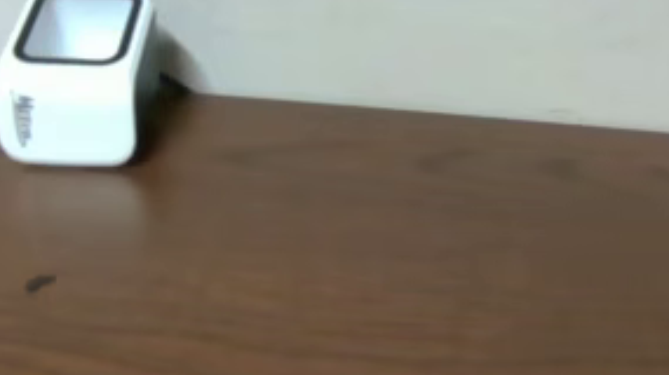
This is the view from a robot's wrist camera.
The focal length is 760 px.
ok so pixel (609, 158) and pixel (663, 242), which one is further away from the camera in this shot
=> pixel (609, 158)
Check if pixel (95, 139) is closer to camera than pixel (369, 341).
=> No.
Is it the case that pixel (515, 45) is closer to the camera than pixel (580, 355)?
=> No.
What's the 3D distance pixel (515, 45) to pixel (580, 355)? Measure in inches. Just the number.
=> 11.3
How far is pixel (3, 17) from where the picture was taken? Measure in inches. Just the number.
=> 24.3
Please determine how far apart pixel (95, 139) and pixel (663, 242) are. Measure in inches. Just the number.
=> 14.1
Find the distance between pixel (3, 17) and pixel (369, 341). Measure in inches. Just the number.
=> 16.7
